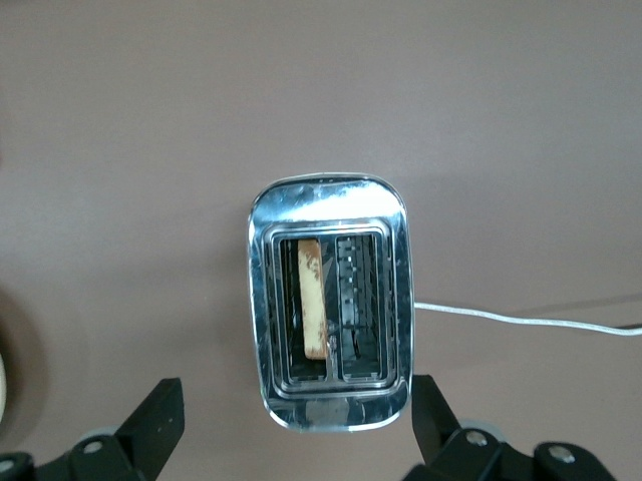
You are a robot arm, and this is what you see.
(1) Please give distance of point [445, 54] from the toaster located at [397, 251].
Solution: About 31.3 cm, straight-line.
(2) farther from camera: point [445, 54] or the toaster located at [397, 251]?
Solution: Point [445, 54] sits farther back.
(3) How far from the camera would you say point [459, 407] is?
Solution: 55.9 cm or so.
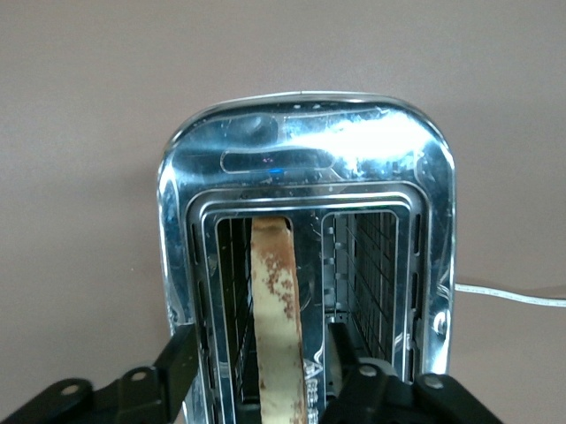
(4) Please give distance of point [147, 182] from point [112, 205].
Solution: About 4.5 cm, straight-line.
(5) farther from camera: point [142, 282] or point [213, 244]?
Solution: Point [142, 282] sits farther back.
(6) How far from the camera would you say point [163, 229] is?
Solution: 16.7 cm or so.
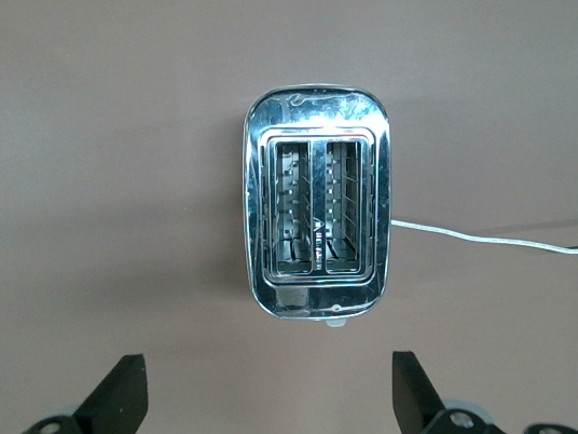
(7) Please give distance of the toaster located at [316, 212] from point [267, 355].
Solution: About 31.9 cm, straight-line.
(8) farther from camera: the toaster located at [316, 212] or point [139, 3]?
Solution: Point [139, 3] sits farther back.
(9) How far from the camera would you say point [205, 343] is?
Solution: 65.1 cm or so.
